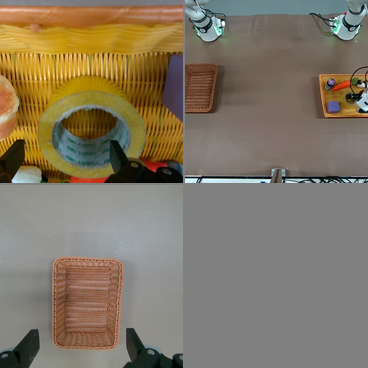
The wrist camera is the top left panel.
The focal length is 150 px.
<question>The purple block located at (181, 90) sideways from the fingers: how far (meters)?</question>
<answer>Right: 0.116 meters.</answer>
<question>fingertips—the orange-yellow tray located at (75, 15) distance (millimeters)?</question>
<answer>132 millimeters.</answer>
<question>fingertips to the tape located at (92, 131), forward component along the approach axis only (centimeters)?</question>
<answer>4.3 centimeters.</answer>
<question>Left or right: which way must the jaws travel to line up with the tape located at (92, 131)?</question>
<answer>Right.</answer>
